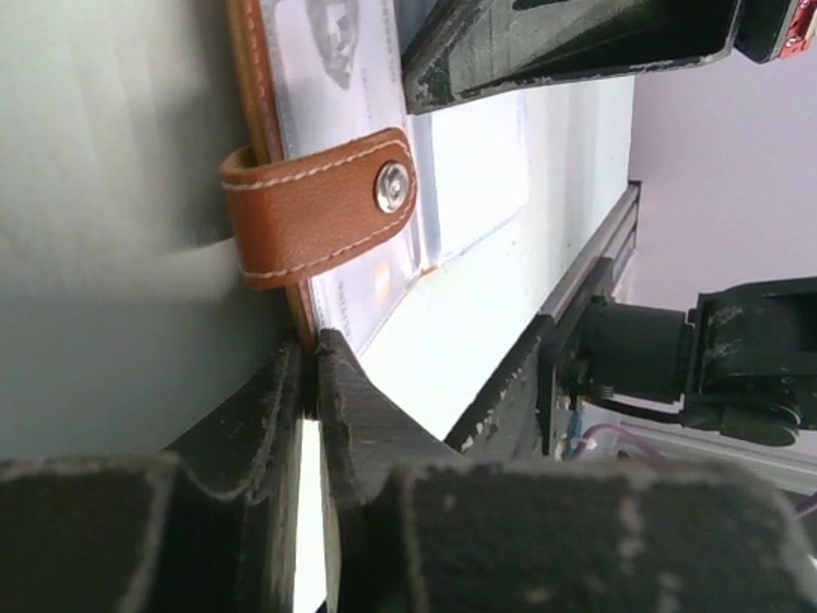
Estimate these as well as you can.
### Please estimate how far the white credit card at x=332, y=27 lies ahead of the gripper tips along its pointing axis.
4.5 centimeters.

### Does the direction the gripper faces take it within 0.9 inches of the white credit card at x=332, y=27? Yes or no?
No.

